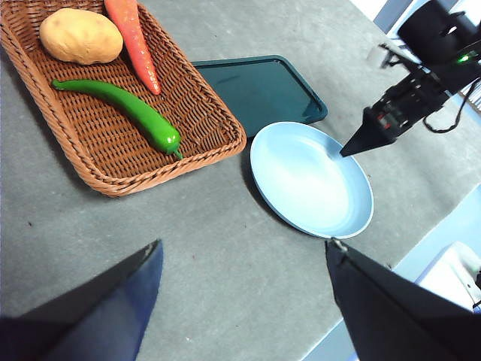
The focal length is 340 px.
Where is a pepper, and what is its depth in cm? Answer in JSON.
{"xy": [123, 107], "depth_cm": 39.8}
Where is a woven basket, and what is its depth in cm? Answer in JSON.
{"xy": [218, 134], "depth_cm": 43.7}
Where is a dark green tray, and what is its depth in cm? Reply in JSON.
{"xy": [259, 86], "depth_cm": 57.9}
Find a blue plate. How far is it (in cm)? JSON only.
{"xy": [353, 217], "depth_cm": 48.9}
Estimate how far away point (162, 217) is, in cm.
37.2
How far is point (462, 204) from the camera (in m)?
0.635
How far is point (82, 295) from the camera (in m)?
0.087
